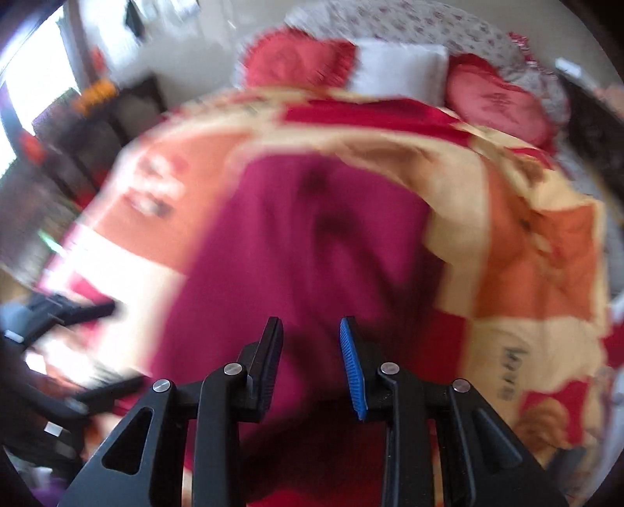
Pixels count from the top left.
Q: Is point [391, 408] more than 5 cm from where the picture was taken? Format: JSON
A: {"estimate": true}
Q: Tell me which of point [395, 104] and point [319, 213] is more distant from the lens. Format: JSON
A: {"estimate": "point [395, 104]"}
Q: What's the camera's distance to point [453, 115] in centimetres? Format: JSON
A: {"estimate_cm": 35}
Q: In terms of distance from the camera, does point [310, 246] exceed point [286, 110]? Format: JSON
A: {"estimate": false}
